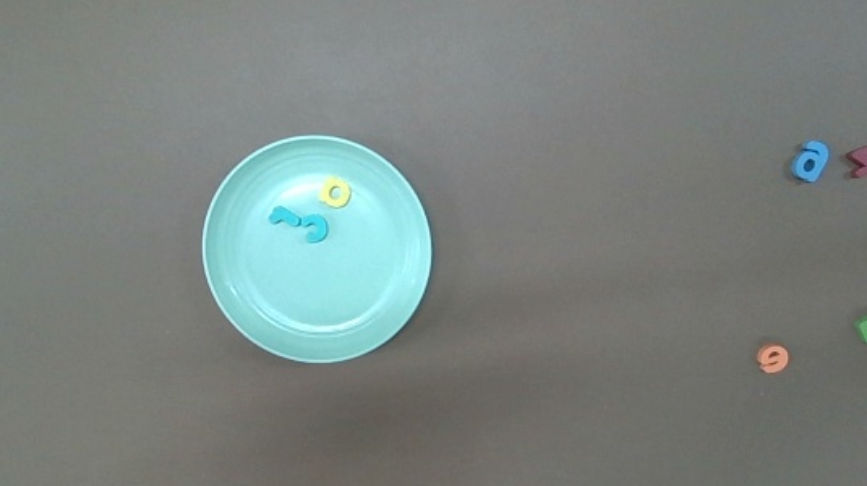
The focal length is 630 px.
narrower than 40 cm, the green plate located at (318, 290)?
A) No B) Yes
B) Yes
